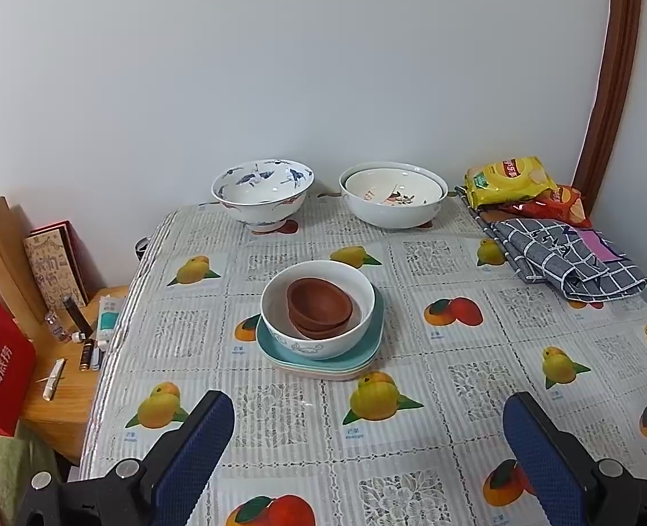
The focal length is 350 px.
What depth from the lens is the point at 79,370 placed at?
0.573 m

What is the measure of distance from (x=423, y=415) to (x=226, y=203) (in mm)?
417

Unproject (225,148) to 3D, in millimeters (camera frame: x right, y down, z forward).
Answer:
(-197, -228, 653)

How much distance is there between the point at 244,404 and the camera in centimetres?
35.0

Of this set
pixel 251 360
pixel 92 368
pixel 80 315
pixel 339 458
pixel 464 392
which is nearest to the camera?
pixel 339 458

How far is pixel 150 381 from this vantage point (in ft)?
1.215

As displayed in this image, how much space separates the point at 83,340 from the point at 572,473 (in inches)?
33.14

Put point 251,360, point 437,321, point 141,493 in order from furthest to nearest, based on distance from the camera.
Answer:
point 437,321
point 251,360
point 141,493

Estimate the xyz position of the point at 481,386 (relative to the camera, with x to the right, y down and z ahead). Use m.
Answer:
(0.178, 0.139, 0.349)

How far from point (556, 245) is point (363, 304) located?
390mm

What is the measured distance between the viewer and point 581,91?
58.4cm

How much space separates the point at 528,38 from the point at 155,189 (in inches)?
33.23

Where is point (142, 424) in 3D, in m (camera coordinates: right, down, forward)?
(-0.209, 0.171, 0.323)

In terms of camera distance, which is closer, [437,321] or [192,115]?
[437,321]

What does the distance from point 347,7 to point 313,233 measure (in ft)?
1.398

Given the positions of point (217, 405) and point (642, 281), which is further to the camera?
point (642, 281)

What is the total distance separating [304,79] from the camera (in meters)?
0.590

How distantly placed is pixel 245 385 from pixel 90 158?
0.613 m

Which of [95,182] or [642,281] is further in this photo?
[95,182]

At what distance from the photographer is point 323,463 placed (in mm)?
294

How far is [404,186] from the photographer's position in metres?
0.676

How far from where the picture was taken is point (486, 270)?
1.685 feet

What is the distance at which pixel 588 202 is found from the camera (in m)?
0.708
